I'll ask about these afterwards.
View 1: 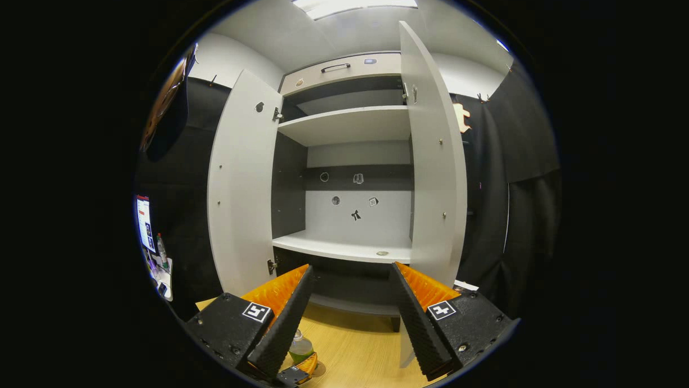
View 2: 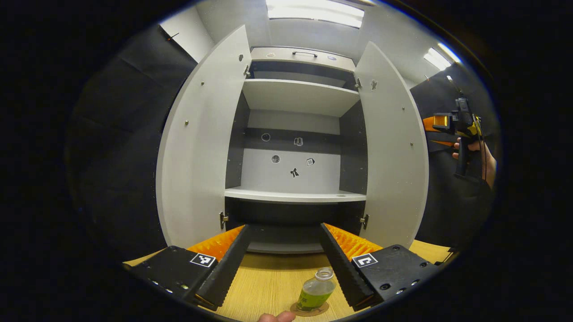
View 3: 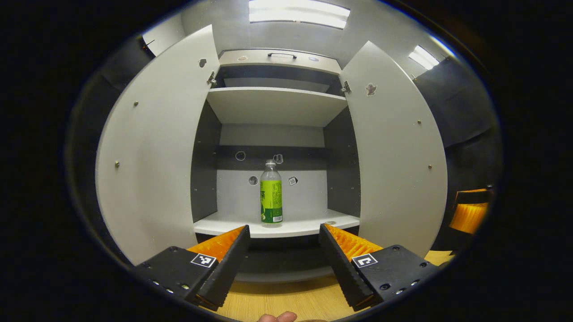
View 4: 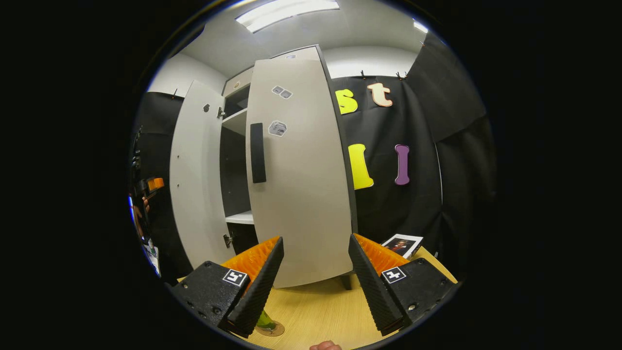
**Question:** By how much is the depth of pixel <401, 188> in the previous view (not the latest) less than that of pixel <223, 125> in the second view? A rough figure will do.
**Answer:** 94 millimeters

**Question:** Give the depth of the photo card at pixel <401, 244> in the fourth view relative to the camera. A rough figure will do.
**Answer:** around 401 millimeters

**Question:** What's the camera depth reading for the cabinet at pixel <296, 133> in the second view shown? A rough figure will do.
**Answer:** around 666 millimeters

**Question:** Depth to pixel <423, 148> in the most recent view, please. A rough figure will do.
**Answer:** around 691 millimeters

